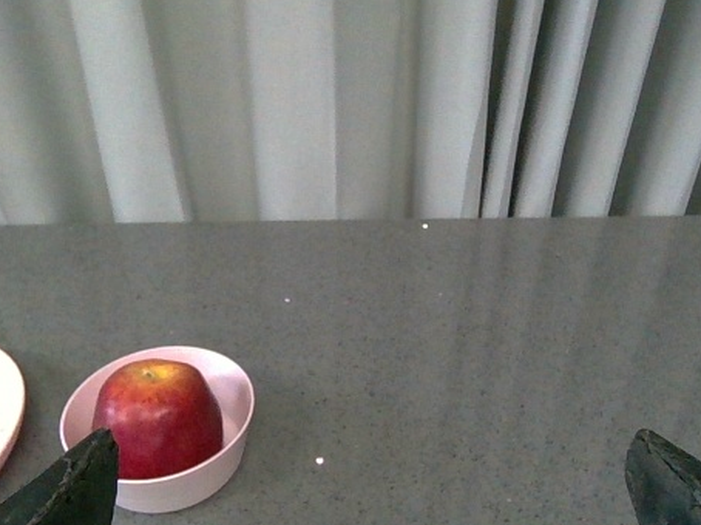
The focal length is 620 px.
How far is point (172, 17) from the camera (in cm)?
63.4
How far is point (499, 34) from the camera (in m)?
0.61
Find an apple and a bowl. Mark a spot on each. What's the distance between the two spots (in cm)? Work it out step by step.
Apple: pixel (158, 405), depth ≈ 34.9 cm
Bowl: pixel (172, 493), depth ≈ 35.4 cm
Offset across the image ≈ 5.2 cm
Depth offset = 35.4 - 34.9 = 0.5 cm
Distance = sqrt(offset across the image^2 + depth offset^2) = sqrt(5.2^2 + 0.5^2) = 5.2 cm
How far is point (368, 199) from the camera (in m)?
0.73
